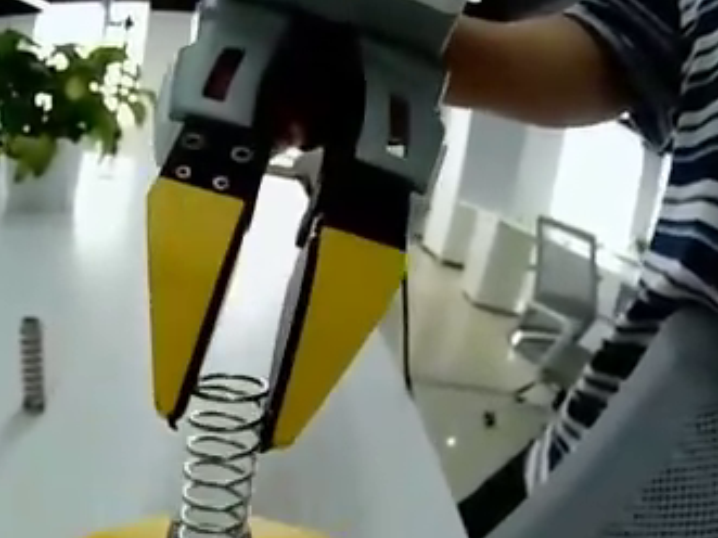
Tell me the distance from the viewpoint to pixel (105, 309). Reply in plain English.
Seen from the camera, pixel (105, 309) lies at a depth of 13.9in.
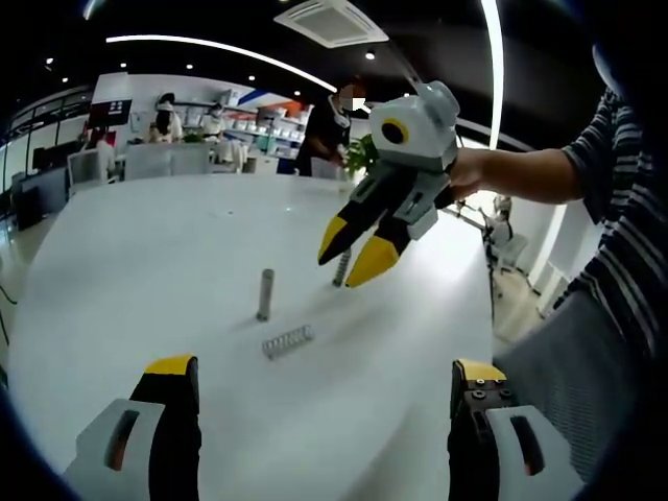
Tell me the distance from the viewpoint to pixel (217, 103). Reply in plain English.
Seen from the camera, pixel (217, 103) lies at a depth of 144.0in.
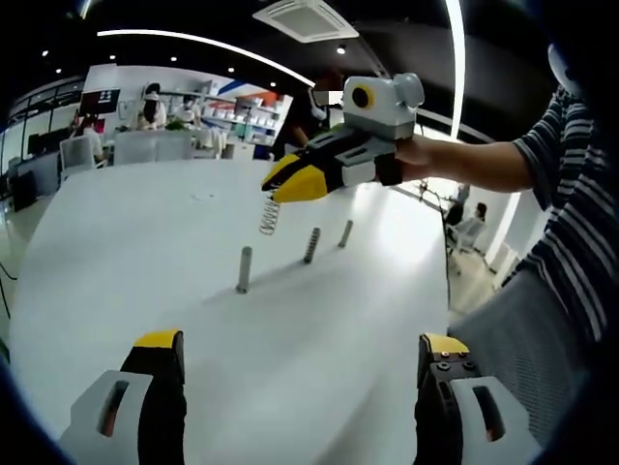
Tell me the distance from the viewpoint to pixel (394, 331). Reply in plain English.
Seen from the camera, pixel (394, 331) lies at a depth of 9.1in.
